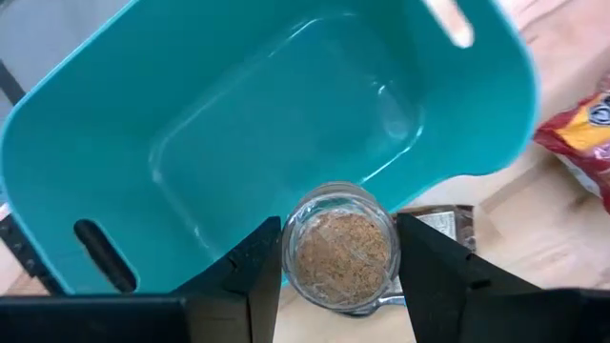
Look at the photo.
To drag the brown packet near (448, 218) toward the centre of the photo, which way should it be pulled, right or left? left
Starting at the brown packet near (448, 218) and applying the offset to the jar twice, on which side of the jar do you land, left or right? left
Rebuilding this photo as paper cutout layers, should the brown packet near (448, 218) be placed in front of the jar? no
